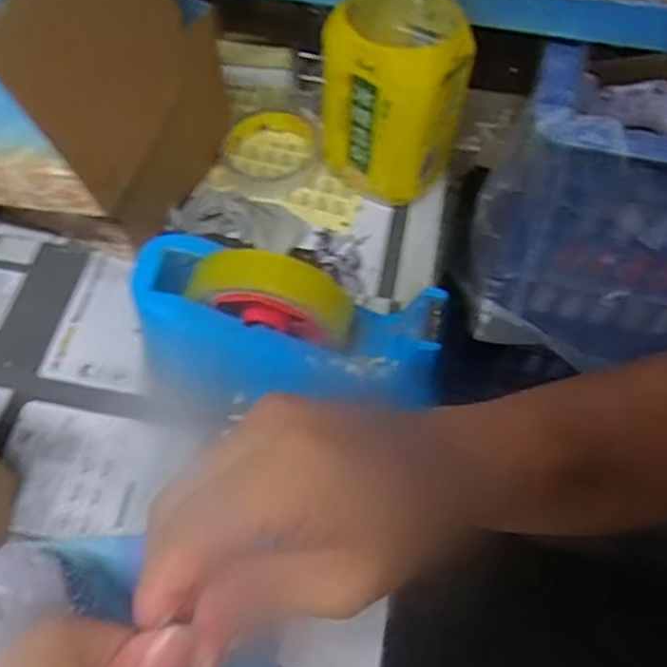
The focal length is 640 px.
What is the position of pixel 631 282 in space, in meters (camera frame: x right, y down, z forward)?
(0.259, -0.043, 0.578)

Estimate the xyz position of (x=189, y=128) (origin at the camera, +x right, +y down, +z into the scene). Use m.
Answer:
(-0.118, -0.166, 0.521)

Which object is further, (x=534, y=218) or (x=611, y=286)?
(x=611, y=286)

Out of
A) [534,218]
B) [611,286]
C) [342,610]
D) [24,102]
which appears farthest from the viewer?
[611,286]

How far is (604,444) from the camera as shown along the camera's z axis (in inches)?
11.44

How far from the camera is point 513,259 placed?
56.4cm

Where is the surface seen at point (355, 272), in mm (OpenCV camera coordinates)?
(17, -48, 513)

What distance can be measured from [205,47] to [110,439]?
0.308m

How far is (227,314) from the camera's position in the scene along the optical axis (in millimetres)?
375

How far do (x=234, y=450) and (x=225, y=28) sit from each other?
0.552 m

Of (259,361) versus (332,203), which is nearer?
(259,361)

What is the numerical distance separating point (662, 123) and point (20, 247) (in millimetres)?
770

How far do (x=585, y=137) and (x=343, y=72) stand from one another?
17.1cm

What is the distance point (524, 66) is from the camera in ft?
2.001

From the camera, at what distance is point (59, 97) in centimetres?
37.1

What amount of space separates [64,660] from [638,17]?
51.2 cm

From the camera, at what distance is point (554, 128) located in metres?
0.455

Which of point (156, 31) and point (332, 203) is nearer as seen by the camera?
point (156, 31)

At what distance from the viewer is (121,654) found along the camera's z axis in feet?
0.553

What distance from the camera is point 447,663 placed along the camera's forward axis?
486mm

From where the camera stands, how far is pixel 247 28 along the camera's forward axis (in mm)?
621

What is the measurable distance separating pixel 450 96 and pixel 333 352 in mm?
216

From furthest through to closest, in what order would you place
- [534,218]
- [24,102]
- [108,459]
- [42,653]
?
[534,218] > [108,459] > [24,102] > [42,653]
